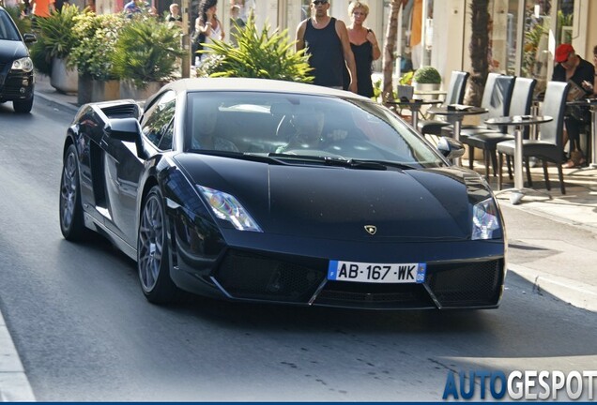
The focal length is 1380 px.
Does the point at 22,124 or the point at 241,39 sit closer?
the point at 241,39

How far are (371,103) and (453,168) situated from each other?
92 centimetres

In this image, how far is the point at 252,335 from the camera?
7.27m

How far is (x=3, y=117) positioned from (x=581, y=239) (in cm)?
1303

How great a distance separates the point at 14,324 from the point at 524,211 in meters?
6.97

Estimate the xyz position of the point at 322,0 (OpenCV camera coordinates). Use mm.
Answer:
(261, -2202, 14984)

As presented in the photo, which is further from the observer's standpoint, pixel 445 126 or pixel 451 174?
pixel 445 126

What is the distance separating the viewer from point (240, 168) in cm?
773

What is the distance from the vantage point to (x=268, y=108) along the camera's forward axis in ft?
28.0

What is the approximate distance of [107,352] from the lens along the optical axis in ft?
22.2

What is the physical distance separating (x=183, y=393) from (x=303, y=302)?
4.49 feet

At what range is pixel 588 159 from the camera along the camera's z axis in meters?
17.3

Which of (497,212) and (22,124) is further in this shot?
(22,124)

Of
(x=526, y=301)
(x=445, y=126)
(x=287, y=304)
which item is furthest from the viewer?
(x=445, y=126)

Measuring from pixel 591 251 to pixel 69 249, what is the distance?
4.09 m

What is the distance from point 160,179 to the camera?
25.8 feet

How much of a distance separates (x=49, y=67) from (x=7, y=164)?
509 inches

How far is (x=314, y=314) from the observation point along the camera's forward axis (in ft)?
25.8

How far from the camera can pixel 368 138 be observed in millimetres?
8461

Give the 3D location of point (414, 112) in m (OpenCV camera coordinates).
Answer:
(1.36, -1.05, 16.16)

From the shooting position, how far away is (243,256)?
23.7 ft

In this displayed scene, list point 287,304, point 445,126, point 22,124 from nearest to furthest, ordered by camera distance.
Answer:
point 287,304, point 445,126, point 22,124

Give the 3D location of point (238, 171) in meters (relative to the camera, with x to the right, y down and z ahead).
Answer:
(-0.33, -0.18, 7.68)
